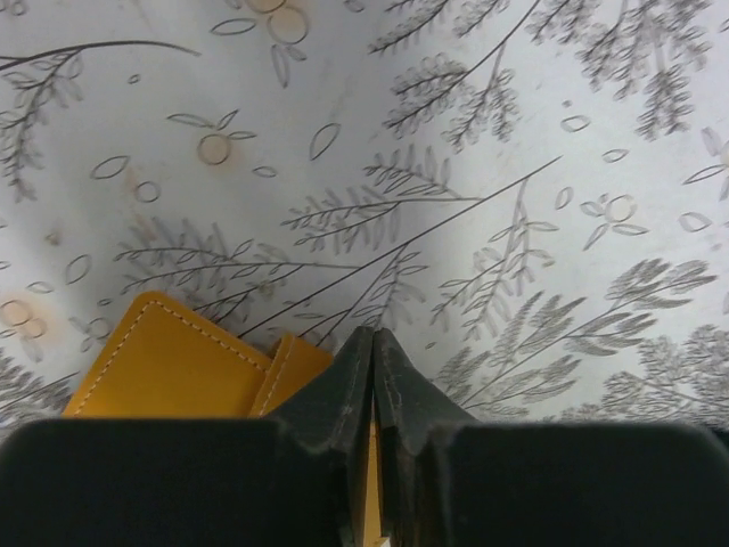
I want to know how far the point at x=525, y=419 is from the camera.
A. 43 mm
B. 106 mm
C. 68 mm
D. 165 mm
D
Need depth of the point at x=190, y=67 from the camera.
A. 62 mm
B. 127 mm
B
Guess how far the point at x=276, y=108 is from the lens.
A. 131 mm
B. 185 mm
A
How far off is the point at x=538, y=161 from whoever took this picture?
A. 89 mm
B. 137 mm
C. 213 mm
B
the depth at the point at x=64, y=143?
A. 195 mm
B. 131 mm
B
Estimate the camera's range to the point at x=7, y=431.
A. 281 mm
B. 159 mm
B
Checking: how far is the point at x=582, y=62 from my camera right now?
A. 194 mm
B. 129 mm
C. 292 mm
B
Between the point at x=525, y=419 and the point at x=538, y=161, how far is it?
A. 43 mm
B. 86 mm
B
